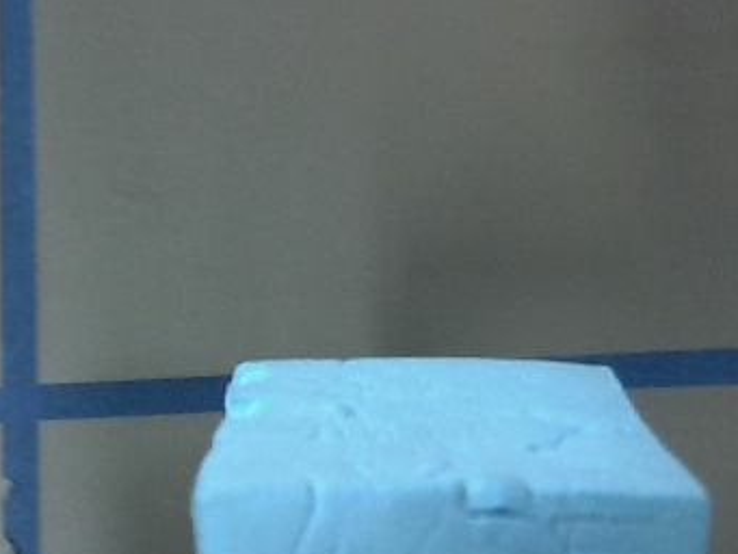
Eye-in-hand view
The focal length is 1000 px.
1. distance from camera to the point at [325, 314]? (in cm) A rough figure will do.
About 27 centimetres
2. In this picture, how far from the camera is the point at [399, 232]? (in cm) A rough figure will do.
About 27 centimetres
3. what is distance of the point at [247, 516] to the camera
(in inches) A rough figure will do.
About 5 inches
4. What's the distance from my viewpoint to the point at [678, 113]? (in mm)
About 273 millimetres
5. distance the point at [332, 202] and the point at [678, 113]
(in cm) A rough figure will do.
About 10 centimetres
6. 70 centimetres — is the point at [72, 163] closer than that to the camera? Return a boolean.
True
